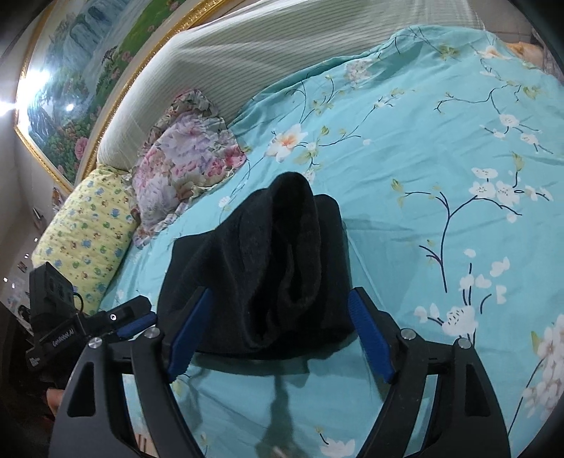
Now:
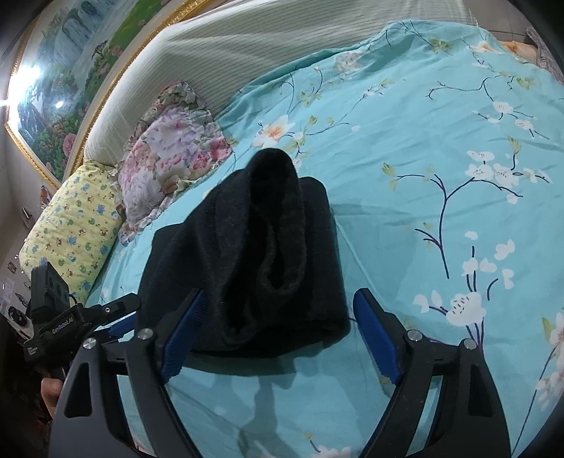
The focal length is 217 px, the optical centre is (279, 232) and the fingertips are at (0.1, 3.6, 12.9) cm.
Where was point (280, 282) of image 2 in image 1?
[298, 296]
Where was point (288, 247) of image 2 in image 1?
[305, 264]
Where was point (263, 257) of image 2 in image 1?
[283, 274]
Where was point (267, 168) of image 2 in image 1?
[286, 190]
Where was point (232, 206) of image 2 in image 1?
[255, 227]
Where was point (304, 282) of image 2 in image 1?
[318, 296]
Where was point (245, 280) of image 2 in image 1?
[267, 293]
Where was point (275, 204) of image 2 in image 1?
[292, 223]
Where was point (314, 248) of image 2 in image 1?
[327, 264]
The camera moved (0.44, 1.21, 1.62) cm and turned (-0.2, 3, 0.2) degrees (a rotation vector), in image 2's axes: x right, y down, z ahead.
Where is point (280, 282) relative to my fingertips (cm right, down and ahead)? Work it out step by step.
Match in image 1: (298, 296)
Lens distortion: too large to triangulate
Estimated depth ≈ 11.3 cm
Right of the camera = (x − centre x) × depth / focal length = (280 − 279) × 11.3 / 217 = 0.1 cm
Down from the camera = (y − centre y) × depth / focal length = (282 − 232) × 11.3 / 217 = 2.6 cm
From the fingertips = (right, down, depth) − fingertips = (0.1, 2.6, 11.3) − (0.1, 3.6, 12.9) = (0.0, -1.0, -1.6) cm
Would closing now pinch that exact spot? maybe
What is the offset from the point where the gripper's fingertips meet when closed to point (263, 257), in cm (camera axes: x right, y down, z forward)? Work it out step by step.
Match in image 1: (283, 274)
Lens distortion: small
With the camera's turn undone = (283, 274) rotated by (0.2, -3, -0.2) degrees = (272, 273)
Parallax in y = 273 − 257 = 16 px
Pixels from centre = 273 − 232 = 41 px
Depth = (focal length × move down − pixels from centre × move ahead) / parallax = (217 × 1.21 − 41 × 1.62) / 16 = (262.57 − 66.42) / 16 = 196.15 / 16 = 12.3 cm
Right of the camera = (x − centre x) × depth / focal length = (263 − 279) × 12.3 / 217 = -0.9 cm
Down from the camera = (y − centre y) × depth / focal length = (257 − 232) × 12.3 / 217 = 1.4 cm
From the fingertips = (right, down, depth) − fingertips = (-0.9, 1.4, 12.3) − (0.1, 3.6, 12.9) = (-1.0, -2.2, -0.6) cm
Would closing now pinch that exact spot? no
